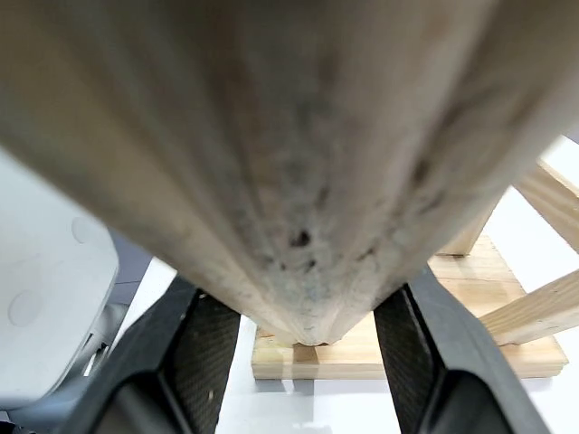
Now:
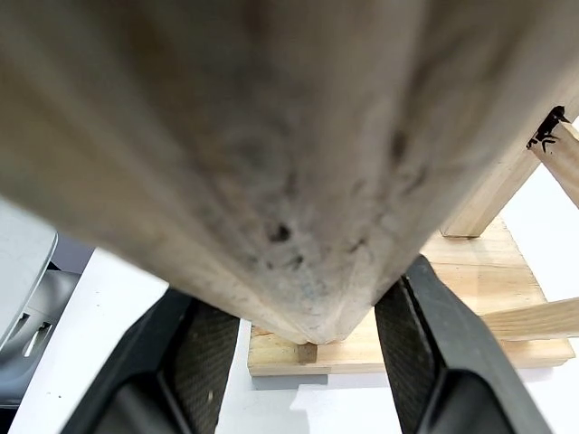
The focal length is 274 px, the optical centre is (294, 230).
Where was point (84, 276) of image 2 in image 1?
[134, 303]
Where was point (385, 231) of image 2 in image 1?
moved
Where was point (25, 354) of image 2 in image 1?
[84, 374]
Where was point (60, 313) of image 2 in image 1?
[114, 335]
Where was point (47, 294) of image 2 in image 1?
[106, 317]
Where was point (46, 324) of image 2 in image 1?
[103, 345]
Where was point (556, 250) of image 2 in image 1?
[536, 252]
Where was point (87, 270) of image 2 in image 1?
[136, 298]
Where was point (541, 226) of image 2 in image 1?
[519, 234]
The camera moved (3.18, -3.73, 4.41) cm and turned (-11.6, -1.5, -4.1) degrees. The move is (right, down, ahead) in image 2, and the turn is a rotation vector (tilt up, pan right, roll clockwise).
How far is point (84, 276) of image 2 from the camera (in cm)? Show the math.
Same point in image 1: (134, 303)
Lens distortion: small
With the camera's turn undone = (134, 303) rotated by (11.6, 1.5, 4.1) degrees = (145, 235)
Shift in x = 145 - 84 = 61 px
Pixels from centre = 145 - 294 = -149 px
Depth = (focal length * move right - pixels from centre * move ahead) / shift = (274 * 3.18 - (-149) * 4.41) / 61 = (871.32 - (-657.09)) / 61 = 1528.41 / 61 = 25.1 cm
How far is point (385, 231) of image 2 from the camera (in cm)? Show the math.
Same point in image 1: it moved, so can't triangulate
Depth by eye ~ 5.1 cm
